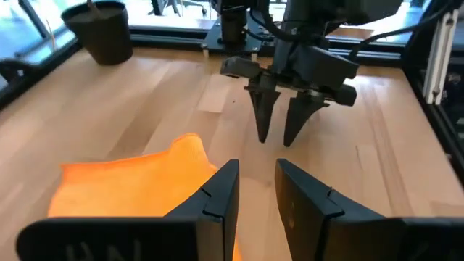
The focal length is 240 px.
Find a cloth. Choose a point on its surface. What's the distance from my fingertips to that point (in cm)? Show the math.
Where the fingertips would meet: at (255, 173), depth ≈ 11.0 cm
Cloth: at (138, 184), depth ≈ 30.5 cm
Forward = object depth - fingertip depth = 30.5 - 11.0 = 19.5 cm
Right of the fingertips ≈ -13.5 cm
Down from the fingertips ≈ 4.8 cm
Straight-line distance = √(forward² + right² + down²) = √(19.5² + (-13.5)² + 4.8²) = 24.2 cm
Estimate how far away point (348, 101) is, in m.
0.320
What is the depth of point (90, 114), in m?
0.400
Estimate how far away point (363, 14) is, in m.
0.222
